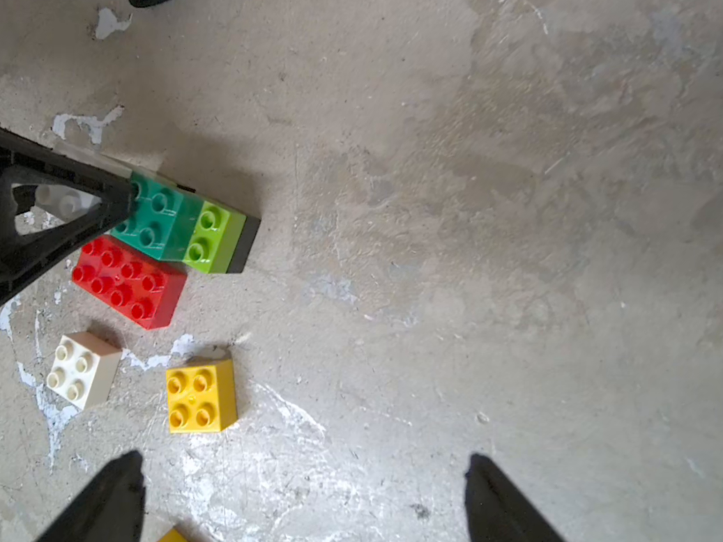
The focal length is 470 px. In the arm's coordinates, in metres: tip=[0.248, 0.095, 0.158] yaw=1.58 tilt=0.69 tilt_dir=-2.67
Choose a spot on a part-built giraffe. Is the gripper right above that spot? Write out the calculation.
Part-built giraffe: at (180, 223)
Where the gripper would land: (400, 370)
Offset right in the picture ≈ -0.102 m
Offset up in the picture ≈ 0.068 m
Picture right, in the arm's axes = (cos(yaw), sin(yaw)) = (cos(1.58), sin(1.58)) = (-0.009, 1.000)
Picture up, in the arm's axes = (-sin(yaw), cos(yaw)) = (-1.000, -0.009)
Move = offset right * picture right + offset up * picture up = -0.102 * (-0.009, 1.000) + 0.068 * (-1.000, -0.009) = (-0.067, -0.103) m
Target = tip + move = (0.248, 0.095) + (-0.067, -0.103) = (0.181, -0.008) m
Length of the move = sqrt((-0.067)^2 + (-0.103)^2) = 0.123 m
Lined up (within 0.02 m)? 0.123 >= 0.02, so no
